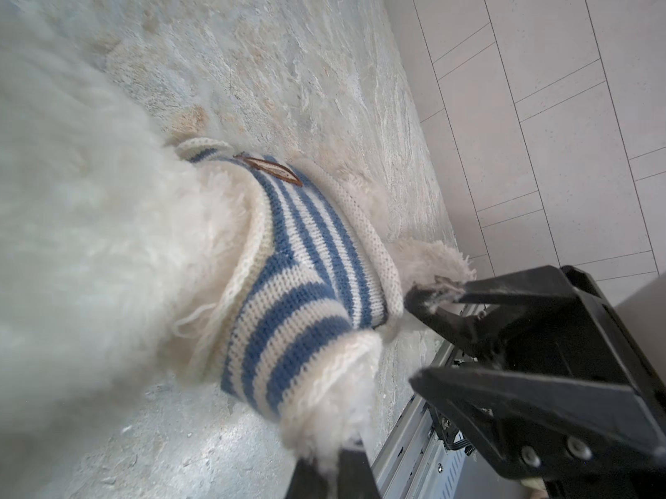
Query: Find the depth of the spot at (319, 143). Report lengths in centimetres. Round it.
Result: 32 cm
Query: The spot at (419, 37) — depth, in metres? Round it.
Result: 0.67 m
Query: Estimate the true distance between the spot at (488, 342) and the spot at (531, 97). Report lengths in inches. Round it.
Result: 24 in
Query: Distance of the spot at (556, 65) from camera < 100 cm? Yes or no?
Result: yes
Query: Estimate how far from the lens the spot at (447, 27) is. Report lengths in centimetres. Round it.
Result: 64 cm
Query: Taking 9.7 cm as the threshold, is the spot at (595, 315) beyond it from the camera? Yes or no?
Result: yes
